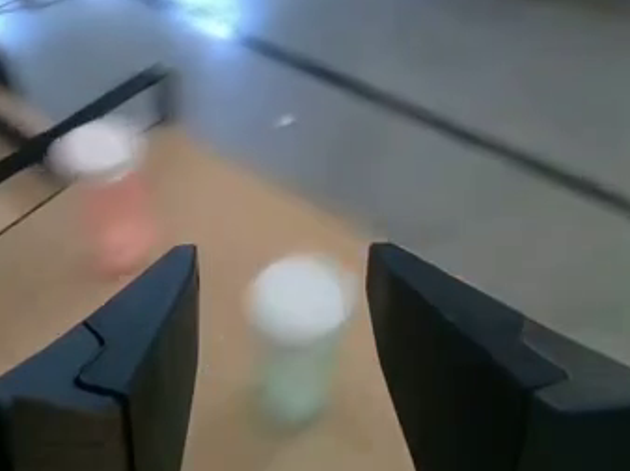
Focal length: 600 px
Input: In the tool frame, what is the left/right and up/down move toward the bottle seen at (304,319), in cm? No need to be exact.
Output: Right: 2cm, then down: 8cm
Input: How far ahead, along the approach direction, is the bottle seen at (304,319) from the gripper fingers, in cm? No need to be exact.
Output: 10cm
